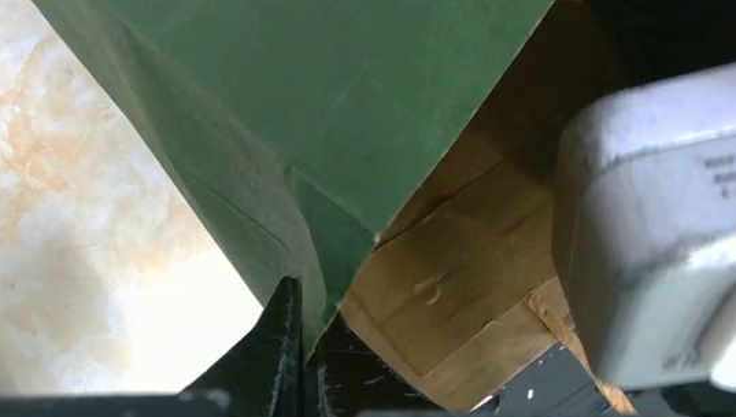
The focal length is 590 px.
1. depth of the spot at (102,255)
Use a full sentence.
The z-distance from the camera to the spot at (102,255) is 0.303 m.
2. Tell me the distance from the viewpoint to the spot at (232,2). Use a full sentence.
The depth of the spot at (232,2) is 0.114 m.
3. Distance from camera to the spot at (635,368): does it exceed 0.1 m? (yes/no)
no
